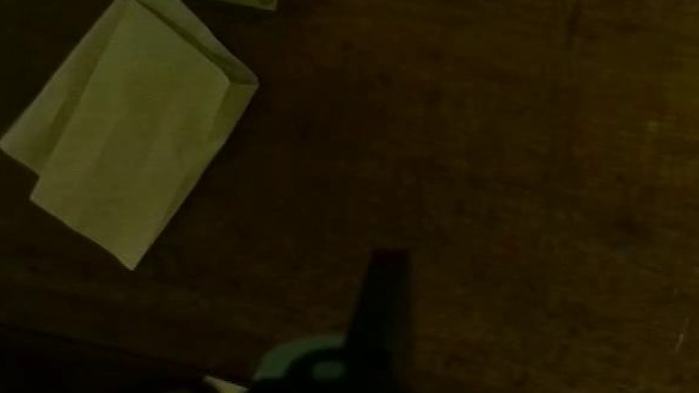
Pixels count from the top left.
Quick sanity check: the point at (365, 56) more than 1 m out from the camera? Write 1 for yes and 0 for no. 0
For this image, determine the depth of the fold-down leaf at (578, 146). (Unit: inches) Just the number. 20.8
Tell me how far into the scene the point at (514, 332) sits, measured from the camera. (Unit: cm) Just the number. 58.0
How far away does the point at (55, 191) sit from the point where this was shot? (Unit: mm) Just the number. 644
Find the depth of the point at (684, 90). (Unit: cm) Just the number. 49.9
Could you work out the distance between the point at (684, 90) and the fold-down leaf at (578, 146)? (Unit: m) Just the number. 0.072
